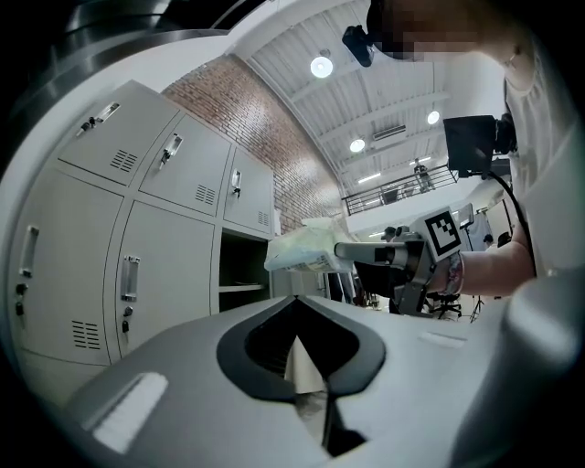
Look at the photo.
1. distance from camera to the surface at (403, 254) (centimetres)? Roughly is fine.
Close to 16 centimetres.
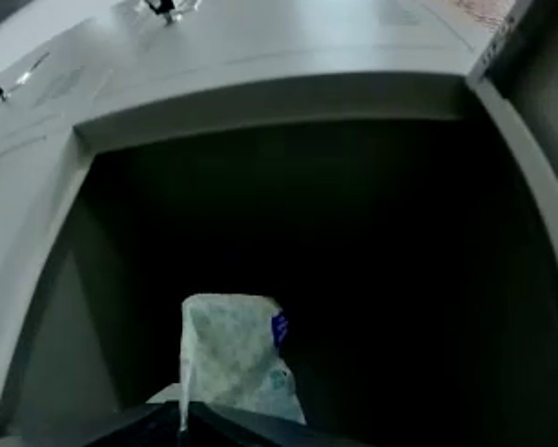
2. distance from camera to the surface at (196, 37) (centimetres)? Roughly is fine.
Close to 20 centimetres.
